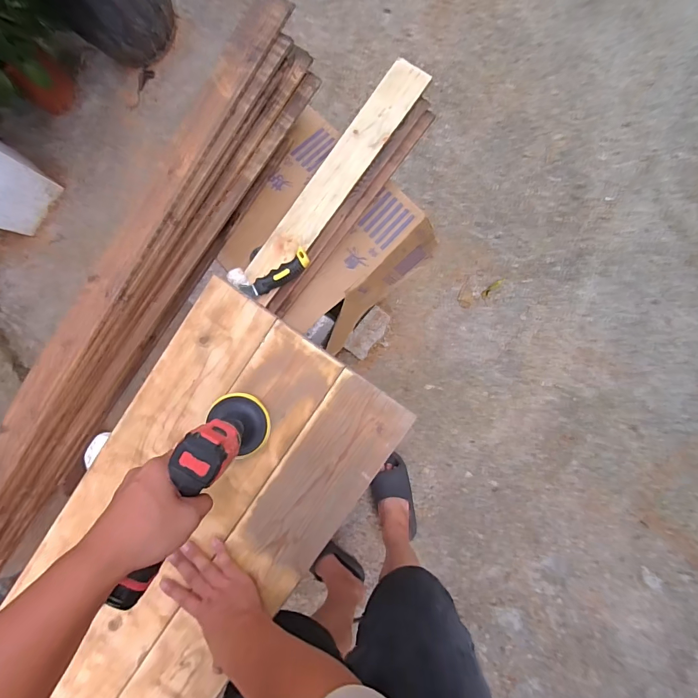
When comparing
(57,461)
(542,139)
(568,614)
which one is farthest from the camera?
(542,139)

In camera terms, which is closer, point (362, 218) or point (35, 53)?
point (362, 218)

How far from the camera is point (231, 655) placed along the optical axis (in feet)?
1.469

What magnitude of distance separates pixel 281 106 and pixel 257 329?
1.458ft

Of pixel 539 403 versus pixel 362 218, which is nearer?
pixel 362 218

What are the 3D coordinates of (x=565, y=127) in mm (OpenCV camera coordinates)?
(697, -714, 1244)

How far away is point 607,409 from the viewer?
114.7cm

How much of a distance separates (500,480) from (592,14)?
1582 mm

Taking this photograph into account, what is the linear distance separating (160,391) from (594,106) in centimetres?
149.9

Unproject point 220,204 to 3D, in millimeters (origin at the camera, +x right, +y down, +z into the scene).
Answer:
(-243, -274, 733)

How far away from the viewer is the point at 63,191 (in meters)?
1.530

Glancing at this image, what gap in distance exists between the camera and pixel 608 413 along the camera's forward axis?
1.150m

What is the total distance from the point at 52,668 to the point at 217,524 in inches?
11.66

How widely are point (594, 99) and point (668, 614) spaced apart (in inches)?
60.27

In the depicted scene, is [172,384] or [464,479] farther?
[464,479]

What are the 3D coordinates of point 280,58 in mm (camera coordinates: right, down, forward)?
(-121, -508, 676)

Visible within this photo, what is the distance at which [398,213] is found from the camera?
2.594ft

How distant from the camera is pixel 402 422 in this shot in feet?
1.779

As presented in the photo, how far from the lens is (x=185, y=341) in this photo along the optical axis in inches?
23.34

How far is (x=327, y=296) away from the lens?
0.818 meters

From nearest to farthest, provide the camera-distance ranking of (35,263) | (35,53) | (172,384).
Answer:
(172,384), (35,53), (35,263)

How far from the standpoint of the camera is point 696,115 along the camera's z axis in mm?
1223

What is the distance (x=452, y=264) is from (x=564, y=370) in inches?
19.15
